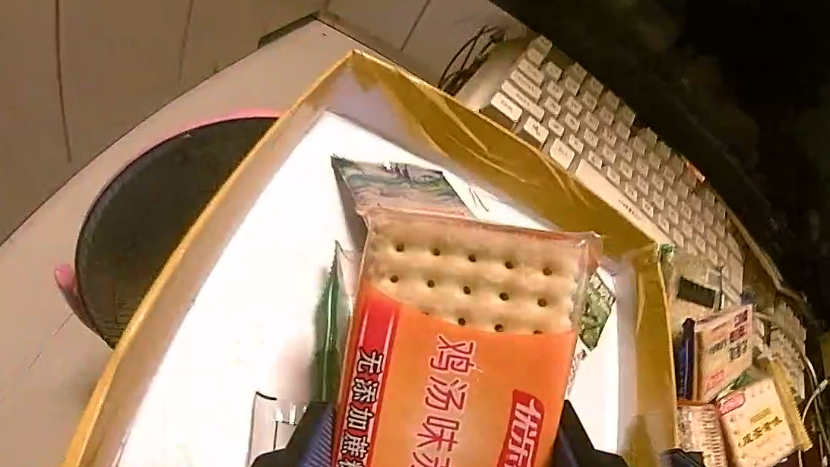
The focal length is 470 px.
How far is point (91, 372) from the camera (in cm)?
66.7
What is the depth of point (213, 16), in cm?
89.7
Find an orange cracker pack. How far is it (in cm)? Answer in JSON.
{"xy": [454, 439], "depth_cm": 10.1}
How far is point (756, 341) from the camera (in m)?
0.34
